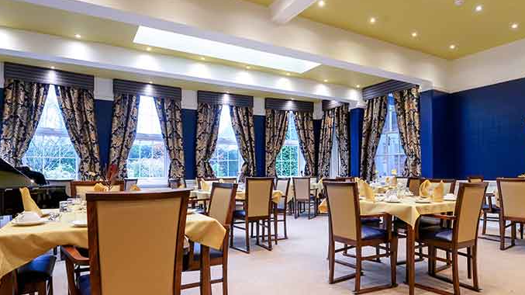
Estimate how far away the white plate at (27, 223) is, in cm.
206.6
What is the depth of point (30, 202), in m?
2.529
